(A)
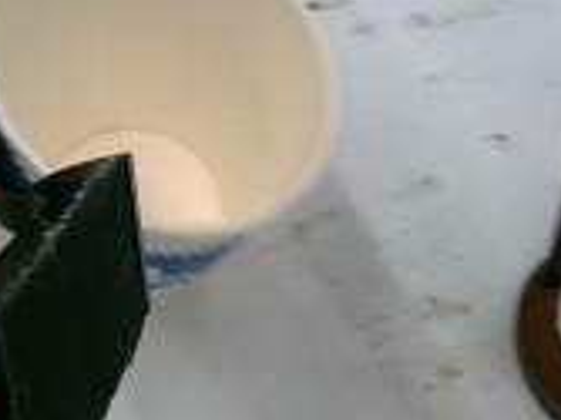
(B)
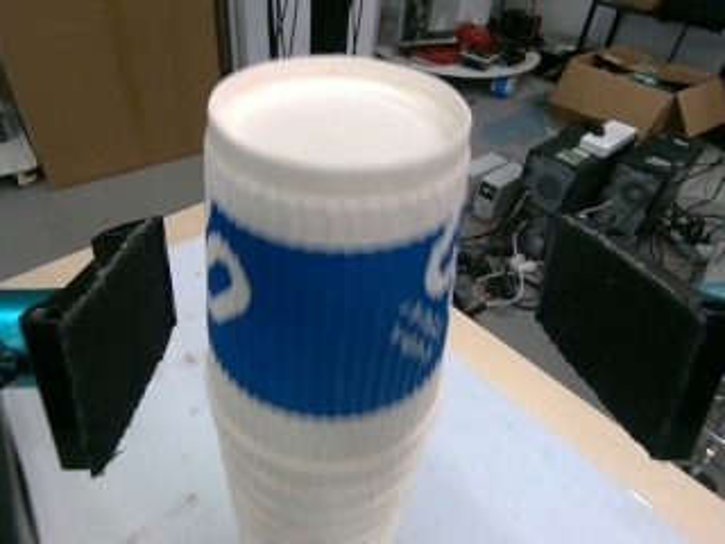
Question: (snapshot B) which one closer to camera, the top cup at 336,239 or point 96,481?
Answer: top cup at 336,239

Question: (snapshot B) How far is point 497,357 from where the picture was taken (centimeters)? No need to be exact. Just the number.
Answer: 56

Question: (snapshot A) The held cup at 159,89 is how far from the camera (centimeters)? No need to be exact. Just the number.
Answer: 20

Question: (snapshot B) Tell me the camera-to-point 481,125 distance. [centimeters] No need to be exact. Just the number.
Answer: 253

